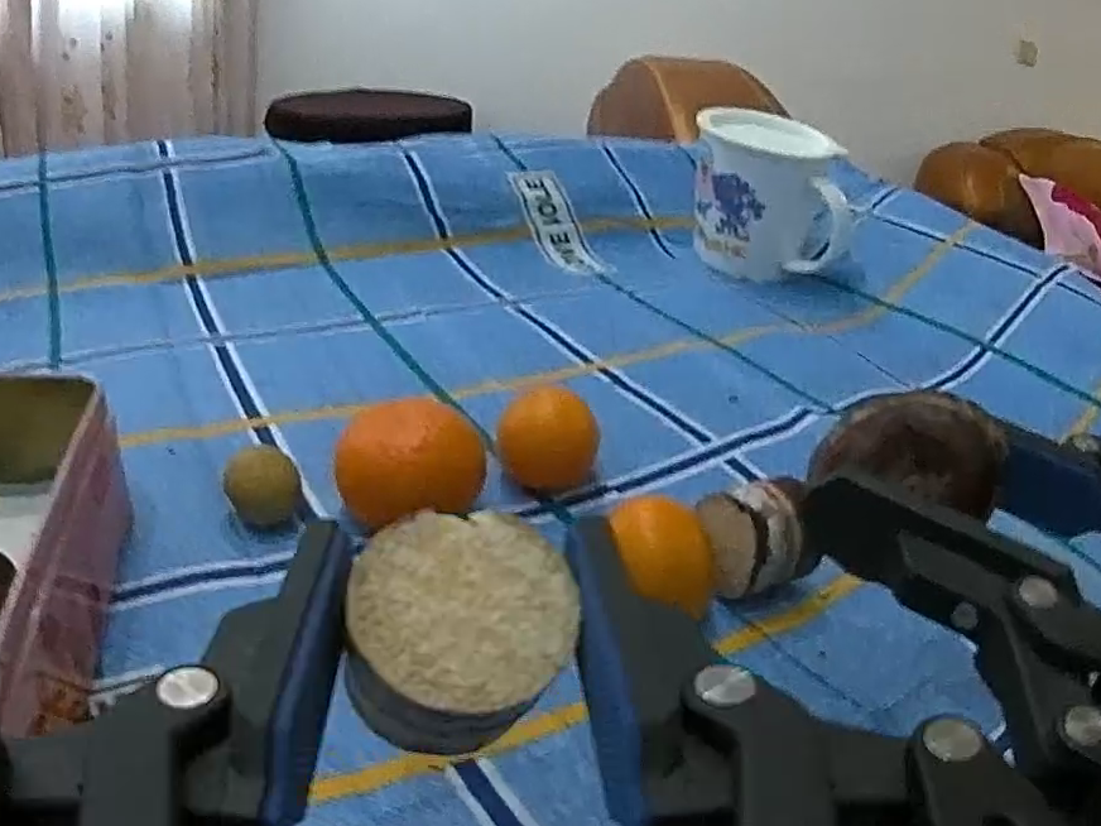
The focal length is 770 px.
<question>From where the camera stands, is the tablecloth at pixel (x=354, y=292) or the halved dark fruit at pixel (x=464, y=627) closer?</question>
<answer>halved dark fruit</answer>
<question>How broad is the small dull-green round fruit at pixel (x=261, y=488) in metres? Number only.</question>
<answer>0.024</answer>
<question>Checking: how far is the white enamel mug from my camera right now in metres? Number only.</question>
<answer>0.456</answer>
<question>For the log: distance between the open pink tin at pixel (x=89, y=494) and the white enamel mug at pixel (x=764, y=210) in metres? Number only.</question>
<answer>0.416</answer>
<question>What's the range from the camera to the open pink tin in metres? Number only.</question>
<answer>0.188</answer>
